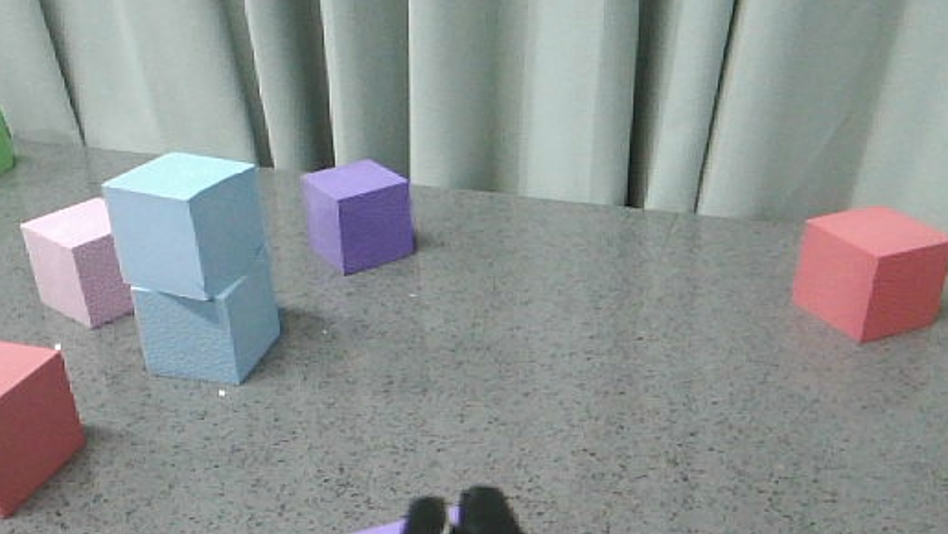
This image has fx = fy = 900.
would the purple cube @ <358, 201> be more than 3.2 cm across Yes
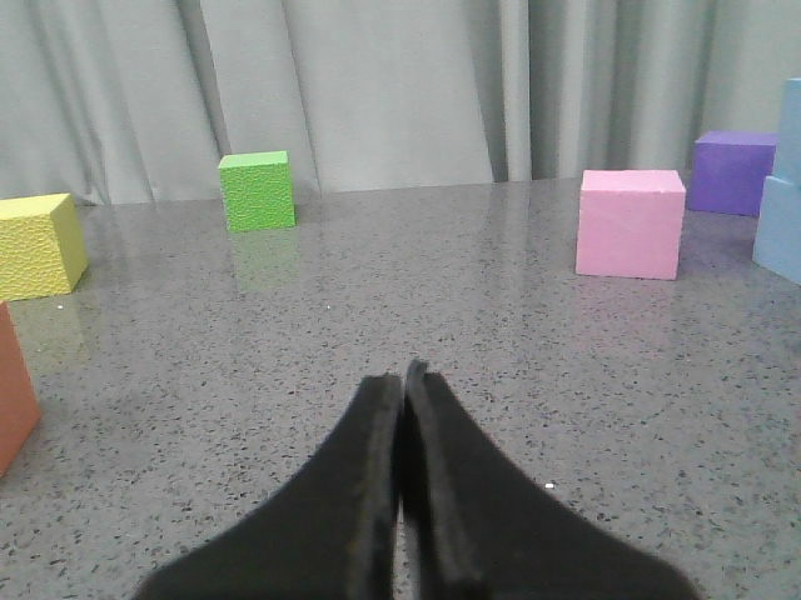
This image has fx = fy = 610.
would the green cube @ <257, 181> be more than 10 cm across No
